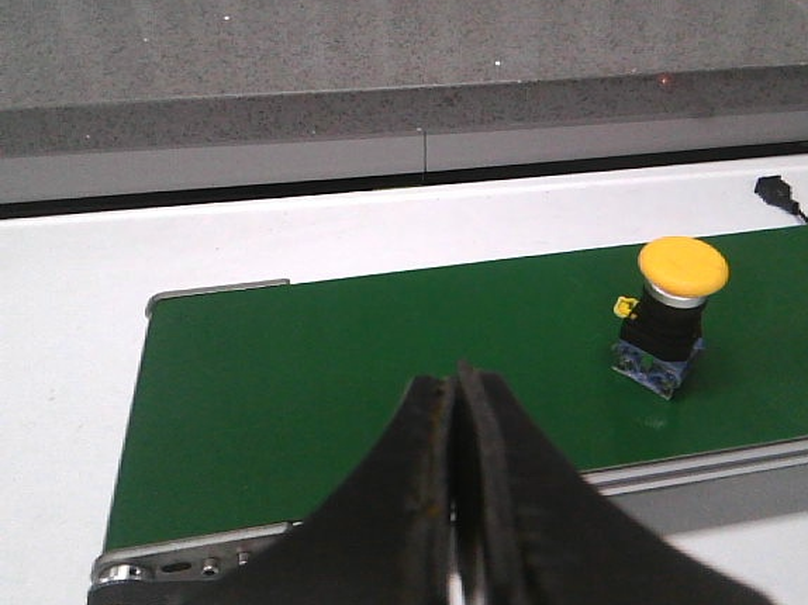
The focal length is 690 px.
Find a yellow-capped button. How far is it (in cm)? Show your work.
Position in the image: (683, 265)
Endpoints: (639, 267), (728, 267)
Size in the image = 728 - 639 = 89 px
True size: about 3.8 cm
Depth = focal length * true size / size in the image = 690 * 3.8 / 89 = 29.5 cm
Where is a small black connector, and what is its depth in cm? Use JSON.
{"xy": [770, 187], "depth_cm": 58.1}
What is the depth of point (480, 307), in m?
0.39
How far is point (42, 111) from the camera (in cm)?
50.7
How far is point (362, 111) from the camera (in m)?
0.54
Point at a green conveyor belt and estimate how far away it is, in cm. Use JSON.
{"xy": [270, 387], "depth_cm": 35.0}
